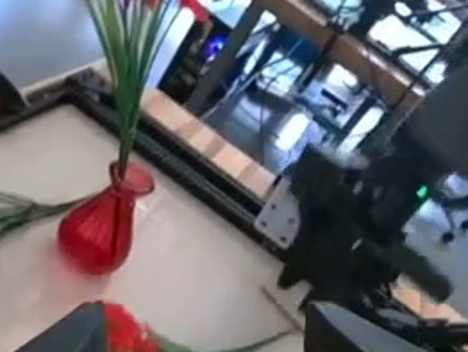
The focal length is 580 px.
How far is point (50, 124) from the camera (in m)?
0.687
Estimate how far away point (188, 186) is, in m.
0.727
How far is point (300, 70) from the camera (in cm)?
350.0
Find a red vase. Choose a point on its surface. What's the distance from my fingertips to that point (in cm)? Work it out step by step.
Where the fingertips would meet: at (207, 331), depth ≈ 11.0 cm
Red vase: at (95, 233), depth ≈ 51.4 cm
Forward = object depth - fingertip depth = 51.4 - 11.0 = 40.4 cm
Right of the fingertips ≈ -6.2 cm
Down from the fingertips ≈ -1.7 cm
Total distance = sqrt(forward^2 + right^2 + down^2) = sqrt(40.4^2 + (-6.2)^2 + (-1.7)^2) = 40.9 cm
